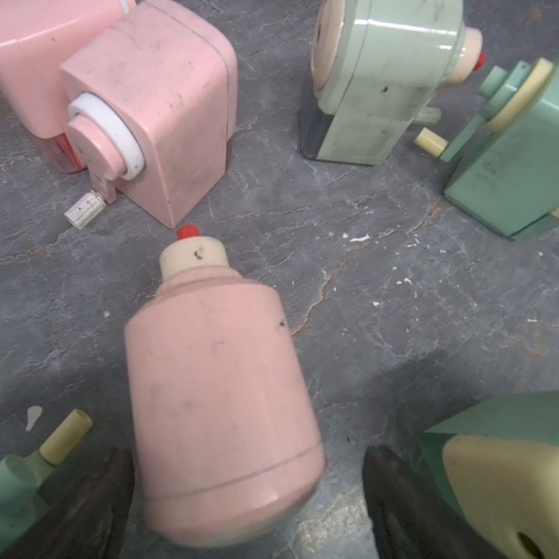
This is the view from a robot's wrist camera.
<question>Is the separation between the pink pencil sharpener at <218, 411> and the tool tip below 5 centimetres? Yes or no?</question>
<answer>yes</answer>
